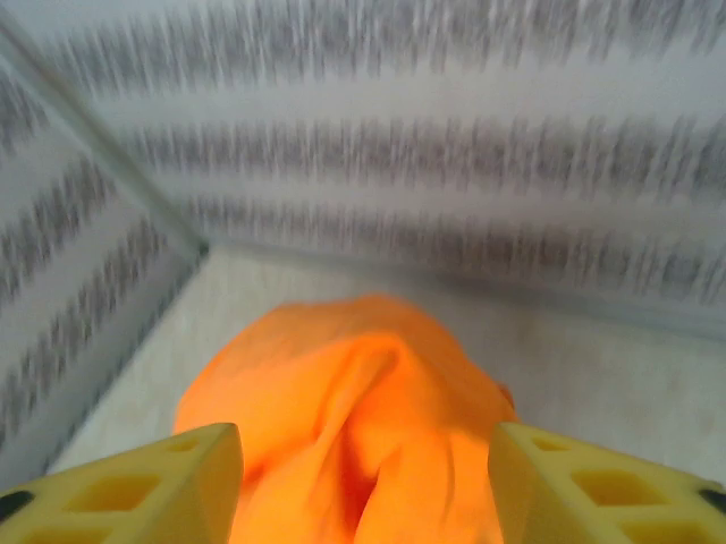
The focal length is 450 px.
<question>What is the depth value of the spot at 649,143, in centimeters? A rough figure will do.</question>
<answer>35 cm.</answer>
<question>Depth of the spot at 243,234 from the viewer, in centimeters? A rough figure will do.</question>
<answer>77 cm.</answer>
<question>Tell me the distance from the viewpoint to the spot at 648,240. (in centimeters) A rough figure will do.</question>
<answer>43 cm.</answer>
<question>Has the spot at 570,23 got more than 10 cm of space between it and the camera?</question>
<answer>Yes.</answer>
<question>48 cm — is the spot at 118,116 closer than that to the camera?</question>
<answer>No.</answer>
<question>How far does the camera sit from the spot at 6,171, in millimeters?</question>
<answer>583 mm.</answer>
